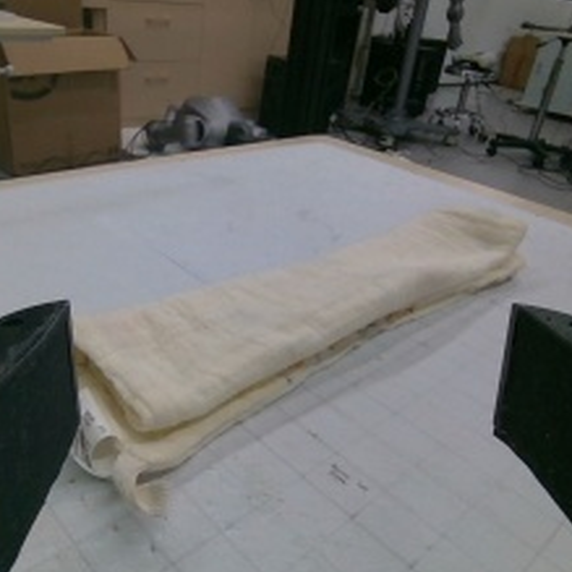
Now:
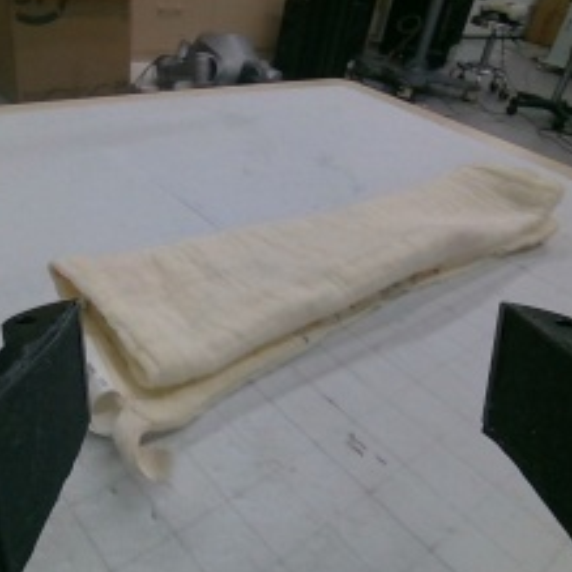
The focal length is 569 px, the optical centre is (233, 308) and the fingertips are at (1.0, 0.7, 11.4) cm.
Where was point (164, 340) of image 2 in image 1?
[157, 387]
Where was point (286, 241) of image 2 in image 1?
[266, 291]
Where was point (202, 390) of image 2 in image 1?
[194, 432]
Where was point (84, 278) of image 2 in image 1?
[82, 336]
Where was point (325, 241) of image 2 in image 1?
[303, 289]
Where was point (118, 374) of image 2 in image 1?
[116, 422]
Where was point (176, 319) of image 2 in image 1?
[167, 368]
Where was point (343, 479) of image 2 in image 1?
[327, 506]
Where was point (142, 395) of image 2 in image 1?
[138, 439]
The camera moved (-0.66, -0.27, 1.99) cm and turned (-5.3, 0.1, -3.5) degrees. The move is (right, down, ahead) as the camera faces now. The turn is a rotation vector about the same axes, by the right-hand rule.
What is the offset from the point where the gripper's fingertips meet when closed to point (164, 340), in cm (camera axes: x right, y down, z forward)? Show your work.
Match in image 1: (157, 387)
Lens distortion: small, but the parallax is too slight for a reliable depth
Depth: about 19.5 cm
Right of the camera = (x - centre x) * depth / focal length = (164 - 233) * 19.5 / 569 = -2.4 cm
Down from the camera = (y - centre y) * depth / focal length = (340 - 308) * 19.5 / 569 = 1.1 cm
From the fingertips = (right, down, depth) - fingertips = (-2.4, 1.1, 19.5) - (1.0, 0.7, 11.4) = (-3.4, 0.4, 8.1) cm
If I closed now, would that point be between the fingertips? no
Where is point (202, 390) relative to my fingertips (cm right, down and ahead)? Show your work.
Match in image 1: (194, 432)
Lens distortion: small
Without the rotation = (194, 432) rotated by (5.3, -0.1, 3.5) degrees = (188, 375)
Disparity in y = 375 - 390 = -15 px
Pixels from centre = 375 - 308 = 67 px
Depth = (focal length * move down - pixels from centre * move ahead) / disparity = (569 * (-0.27) - 67 * 1.99) / (-15) = (-153.63 - 133.33) / (-15) = -286.96 / (-15) = 19.1 cm
Right of the camera = (x - centre x) * depth / focal length = (202 - 233) * 19.1 / 569 = -1.0 cm
Down from the camera = (y - centre y) * depth / focal length = (390 - 308) * 19.1 / 569 = 2.8 cm
From the fingertips = (right, down, depth) - fingertips = (-1.0, 2.8, 19.1) - (1.0, 0.7, 11.4) = (-2.0, 2.1, 7.7) cm
If I closed now, would that point be between the fingertips? no
